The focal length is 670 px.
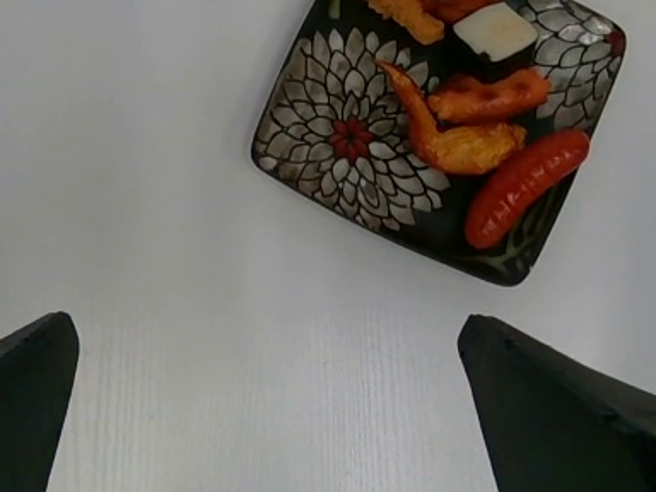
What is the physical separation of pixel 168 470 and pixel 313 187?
0.197 m

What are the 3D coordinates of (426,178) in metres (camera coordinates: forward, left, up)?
(0.433, -0.062, 0.043)

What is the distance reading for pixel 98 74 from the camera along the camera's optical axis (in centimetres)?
42.0

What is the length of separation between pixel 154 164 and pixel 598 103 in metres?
0.286

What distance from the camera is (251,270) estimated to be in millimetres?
422

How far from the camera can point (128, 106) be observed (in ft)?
1.381

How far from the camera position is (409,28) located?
0.428 m

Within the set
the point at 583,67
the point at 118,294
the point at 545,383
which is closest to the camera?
the point at 545,383

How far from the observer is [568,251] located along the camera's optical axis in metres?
0.448

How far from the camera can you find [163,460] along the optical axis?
15.93 inches

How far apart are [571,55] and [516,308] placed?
0.554 ft

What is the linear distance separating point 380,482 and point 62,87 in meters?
0.322

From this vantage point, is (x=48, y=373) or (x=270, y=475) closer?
(x=48, y=373)

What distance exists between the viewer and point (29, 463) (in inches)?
4.65

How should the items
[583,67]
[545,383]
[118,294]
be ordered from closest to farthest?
1. [545,383]
2. [118,294]
3. [583,67]

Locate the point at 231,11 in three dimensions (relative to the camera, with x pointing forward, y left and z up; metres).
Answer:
(0.435, 0.064, 0.154)

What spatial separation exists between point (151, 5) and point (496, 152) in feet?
0.790

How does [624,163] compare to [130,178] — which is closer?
[130,178]

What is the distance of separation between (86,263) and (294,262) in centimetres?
13.1

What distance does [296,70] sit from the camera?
0.415 metres

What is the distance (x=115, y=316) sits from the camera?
0.408 meters

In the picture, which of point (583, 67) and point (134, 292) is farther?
point (583, 67)

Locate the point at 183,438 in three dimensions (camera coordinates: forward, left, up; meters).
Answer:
(0.407, 0.090, -0.119)
